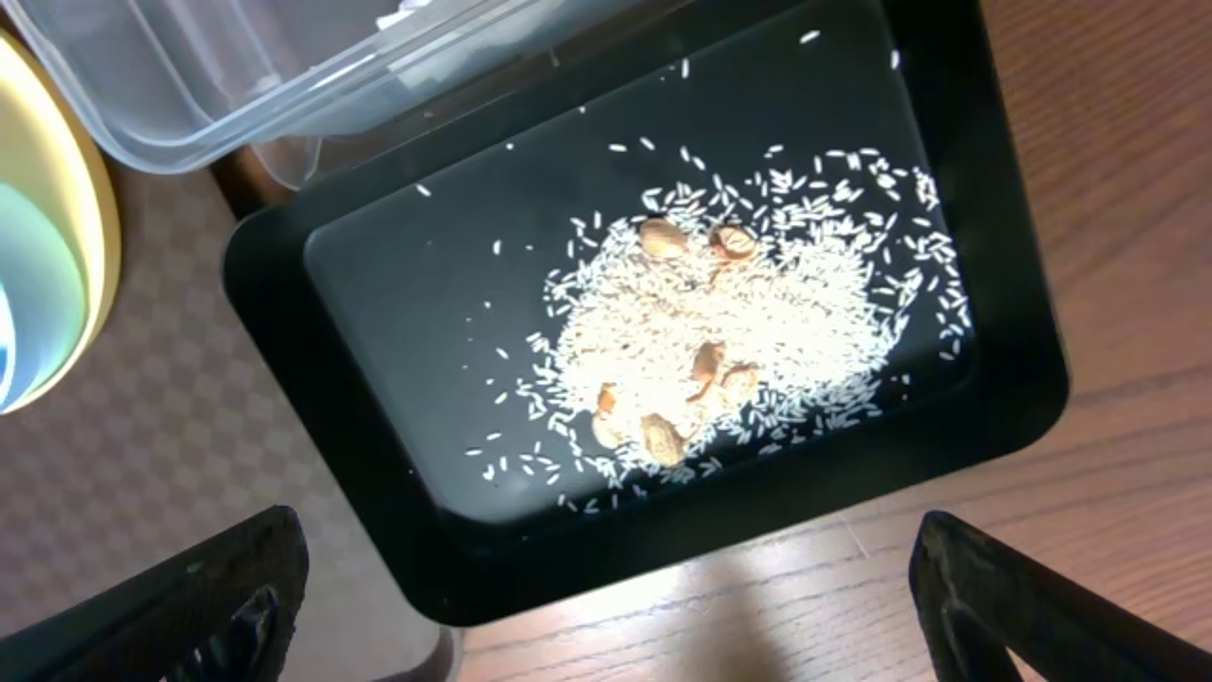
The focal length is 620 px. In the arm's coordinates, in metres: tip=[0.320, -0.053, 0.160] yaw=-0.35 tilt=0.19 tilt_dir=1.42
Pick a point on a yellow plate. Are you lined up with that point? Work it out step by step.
Yellow plate: pixel (52, 167)
Where the gripper would land: (618, 328)
Offset right in the image ≈ -0.229 m
Offset up in the image ≈ 0.063 m
Image right, in the arm's axes = (cos(yaw), sin(yaw)) = (cos(-0.35), sin(-0.35)) = (0.939, -0.343)
Image up, in the arm's axes = (-sin(yaw), cos(yaw)) = (0.343, 0.939)
Move = offset right × image right + offset up × image up = -0.229 × (0.939, -0.343) + 0.063 × (0.343, 0.939) = (-0.193, 0.138) m
New position = tip + move = (0.320, -0.053) + (-0.193, 0.138) = (0.127, 0.085) m
Distance to move = √((-0.193)² + 0.138²) = 0.237 m
Lined up (within 0.02 m)? 0.237 ≥ 0.02, so no
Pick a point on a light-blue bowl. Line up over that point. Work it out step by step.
Light-blue bowl: pixel (40, 271)
Where the gripper would land: (618, 328)
Offset right in the image ≈ -0.224 m
Offset up in the image ≈ 0.025 m
Image right, in the arm's axes = (cos(yaw), sin(yaw)) = (cos(-0.35), sin(-0.35)) = (0.939, -0.343)
Image up, in the arm's axes = (-sin(yaw), cos(yaw)) = (0.343, 0.939)
Move = offset right × image right + offset up × image up = -0.224 × (0.939, -0.343) + 0.025 × (0.343, 0.939) = (-0.202, 0.100) m
New position = tip + move = (0.320, -0.053) + (-0.202, 0.100) = (0.118, 0.047) m
Distance to move = √((-0.202)² + 0.100²) = 0.225 m
Lined up already (within 0.02 m)? 0.225 ≥ 0.02, so no
